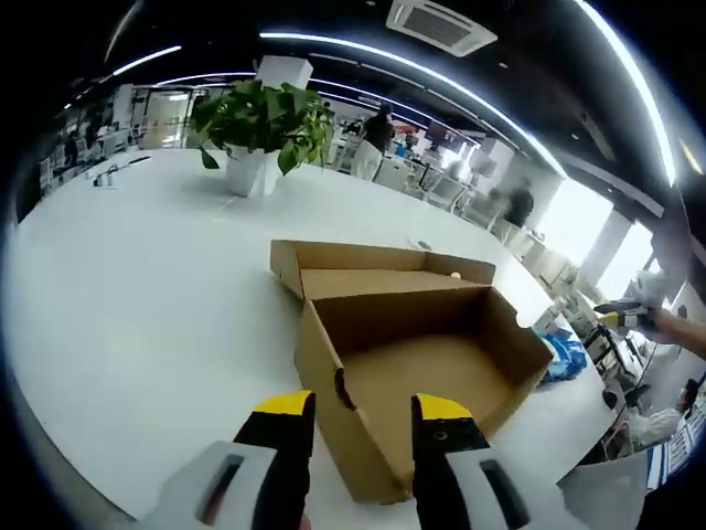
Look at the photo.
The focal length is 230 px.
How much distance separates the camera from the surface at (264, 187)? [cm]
Roughly 49.3 cm from the viewpoint.
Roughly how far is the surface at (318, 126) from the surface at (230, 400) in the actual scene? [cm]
Roughly 54.4 cm in a straight line.
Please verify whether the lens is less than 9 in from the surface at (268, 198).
No
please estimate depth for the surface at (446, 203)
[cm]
262.8 cm from the camera.
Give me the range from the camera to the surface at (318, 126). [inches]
About 17.2 in.
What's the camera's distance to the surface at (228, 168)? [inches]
Maybe 16.8 in.
